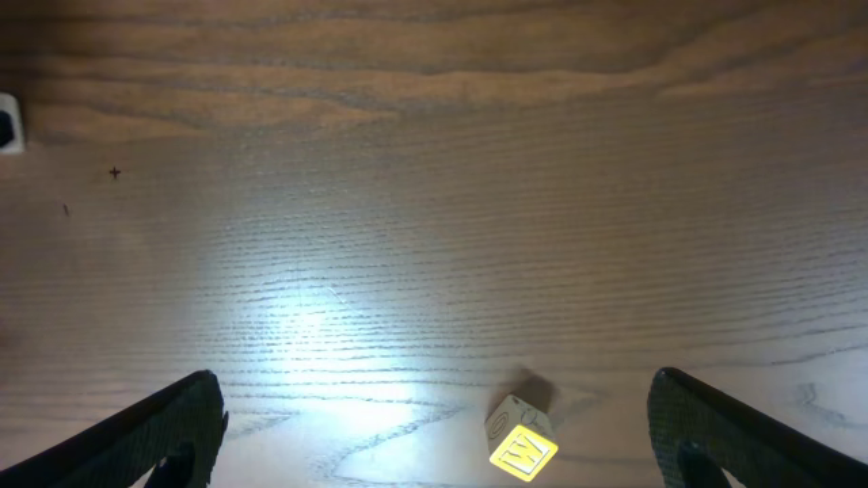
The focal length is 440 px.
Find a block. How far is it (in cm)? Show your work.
Location: (522, 448)
Endpoints: (487, 419), (550, 457)
Apparent size = sqrt((550 - 487)^2 + (457 - 419)^2) = 74 px
Physical size ≈ 4.3 cm
Depth = focal length * physical size / apparent size = 440 * 4.3 / 74 = 25.6 cm
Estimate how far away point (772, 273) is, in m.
0.257
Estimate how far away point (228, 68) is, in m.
0.230
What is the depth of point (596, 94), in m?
0.233
